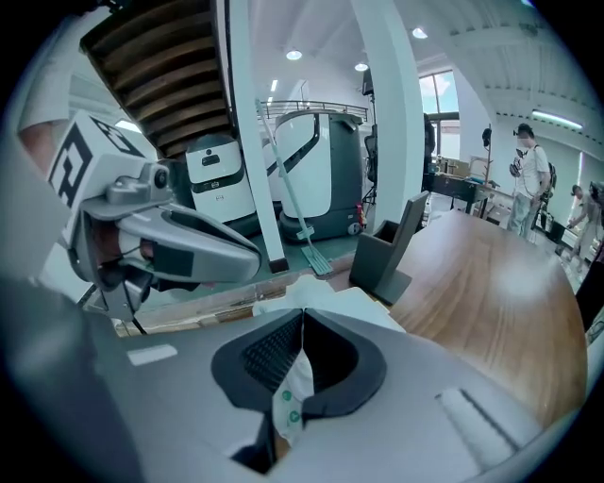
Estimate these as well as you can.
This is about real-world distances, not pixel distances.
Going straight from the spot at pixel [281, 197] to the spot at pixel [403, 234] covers 120.9cm.
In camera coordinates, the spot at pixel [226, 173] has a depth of 114.4cm.
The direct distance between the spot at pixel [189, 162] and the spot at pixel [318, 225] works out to 132.2cm.
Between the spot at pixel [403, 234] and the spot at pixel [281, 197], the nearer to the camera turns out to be the spot at pixel [403, 234].
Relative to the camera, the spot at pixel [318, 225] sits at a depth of 113.7cm.
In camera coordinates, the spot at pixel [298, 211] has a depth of 81.0cm.
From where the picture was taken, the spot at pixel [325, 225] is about 114.5cm away.
